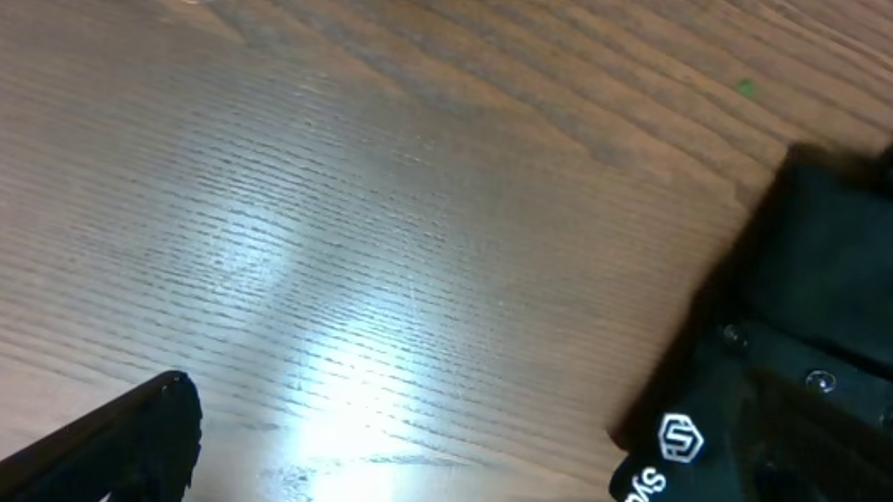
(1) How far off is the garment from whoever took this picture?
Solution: 258 mm
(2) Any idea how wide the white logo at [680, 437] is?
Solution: 20 mm
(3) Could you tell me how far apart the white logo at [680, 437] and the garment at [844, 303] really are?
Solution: 100 mm
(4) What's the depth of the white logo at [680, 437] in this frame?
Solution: 273 mm
